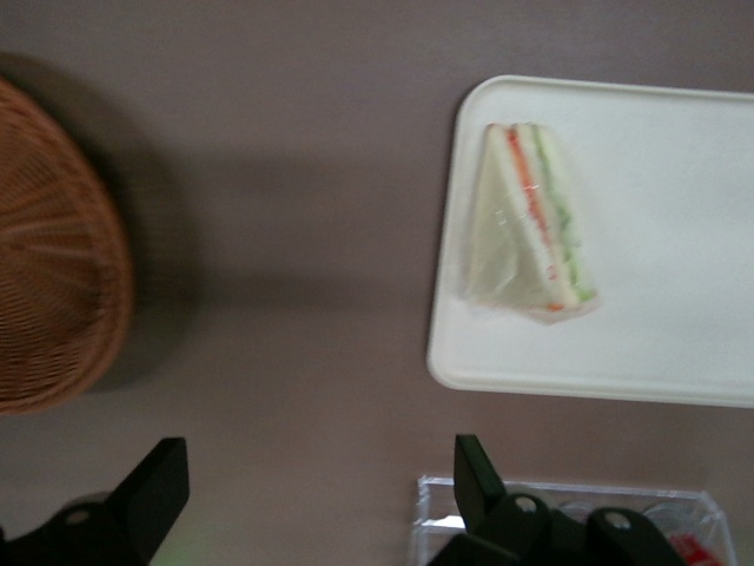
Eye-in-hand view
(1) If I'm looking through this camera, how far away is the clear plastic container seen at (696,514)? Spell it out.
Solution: Forty-nine centimetres.
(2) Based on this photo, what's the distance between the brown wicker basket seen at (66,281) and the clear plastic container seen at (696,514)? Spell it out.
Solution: Sixty-seven centimetres.
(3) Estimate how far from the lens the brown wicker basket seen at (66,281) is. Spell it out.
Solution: Thirty-nine centimetres.
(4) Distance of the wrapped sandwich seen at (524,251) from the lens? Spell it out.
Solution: Thirty-five centimetres.
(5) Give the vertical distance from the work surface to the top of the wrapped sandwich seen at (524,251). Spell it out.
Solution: Five centimetres.
